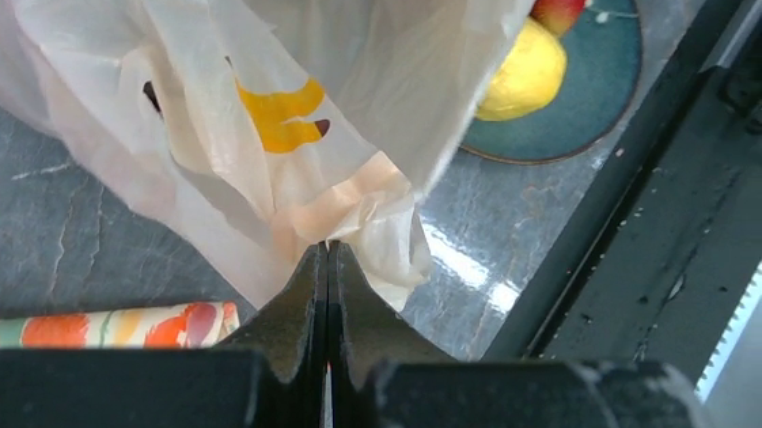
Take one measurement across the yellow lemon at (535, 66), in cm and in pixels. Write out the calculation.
Physical size ≈ 6.0 cm
Edge pixels: (506, 119), (553, 35)
Size in pixels = √((553 - 506)² + (119 - 35)²) = 96 px
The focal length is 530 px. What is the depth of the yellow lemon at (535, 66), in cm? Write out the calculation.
Depth = focal length · physical size / size in pixels = 530 · 6.0 / 96 = 33.1 cm
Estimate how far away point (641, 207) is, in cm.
41.7
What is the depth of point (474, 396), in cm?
3.2
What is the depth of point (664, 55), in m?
0.442
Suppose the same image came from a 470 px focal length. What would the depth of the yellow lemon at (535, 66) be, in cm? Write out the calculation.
Depth = focal length · physical size / size in pixels = 470 · 6.0 / 96 = 29.4 cm
